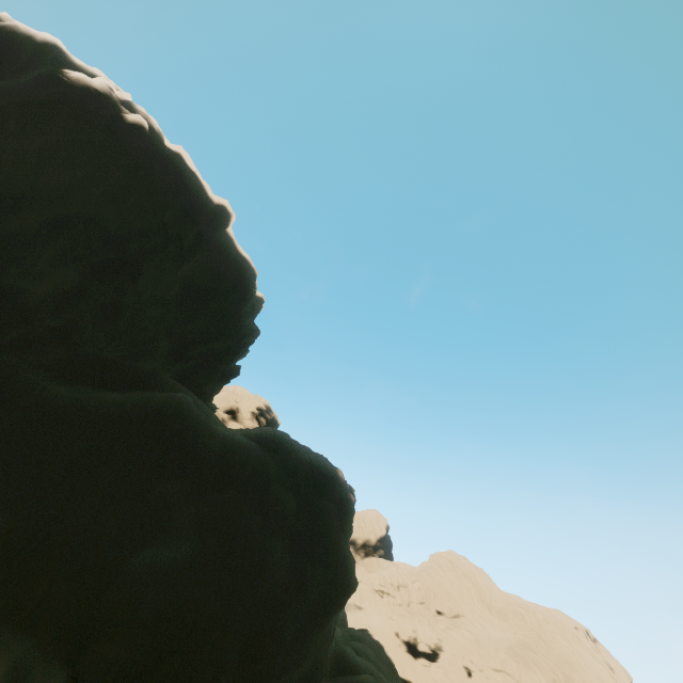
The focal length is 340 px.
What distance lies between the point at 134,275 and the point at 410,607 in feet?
238

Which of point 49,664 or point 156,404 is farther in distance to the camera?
point 156,404

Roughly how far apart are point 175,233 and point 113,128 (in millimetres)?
7854

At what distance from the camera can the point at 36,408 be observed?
18.0 meters

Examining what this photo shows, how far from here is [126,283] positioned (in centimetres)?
2445

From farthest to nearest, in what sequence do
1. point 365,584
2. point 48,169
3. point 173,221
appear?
point 365,584, point 173,221, point 48,169

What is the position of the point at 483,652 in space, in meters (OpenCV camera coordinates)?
(21.73, 47.45, 52.09)

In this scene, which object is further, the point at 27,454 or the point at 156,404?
the point at 156,404

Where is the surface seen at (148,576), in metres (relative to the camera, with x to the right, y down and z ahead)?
(-9.02, 11.02, 16.00)

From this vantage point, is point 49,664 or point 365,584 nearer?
point 49,664

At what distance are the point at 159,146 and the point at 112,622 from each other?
96.3ft

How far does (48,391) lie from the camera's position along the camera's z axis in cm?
1905

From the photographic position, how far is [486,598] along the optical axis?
6328 centimetres

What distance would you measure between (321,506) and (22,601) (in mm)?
14827

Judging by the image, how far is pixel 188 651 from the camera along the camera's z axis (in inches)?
556

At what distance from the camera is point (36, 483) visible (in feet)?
52.9

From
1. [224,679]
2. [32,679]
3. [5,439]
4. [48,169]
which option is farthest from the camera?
[48,169]

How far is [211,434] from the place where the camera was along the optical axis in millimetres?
24250

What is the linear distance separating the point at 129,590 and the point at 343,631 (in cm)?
2997

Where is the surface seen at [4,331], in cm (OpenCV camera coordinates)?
(-1953, -59, 1981)

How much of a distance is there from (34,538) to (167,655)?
7.71m

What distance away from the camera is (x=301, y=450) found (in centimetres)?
2934

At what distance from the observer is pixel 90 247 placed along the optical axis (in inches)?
893
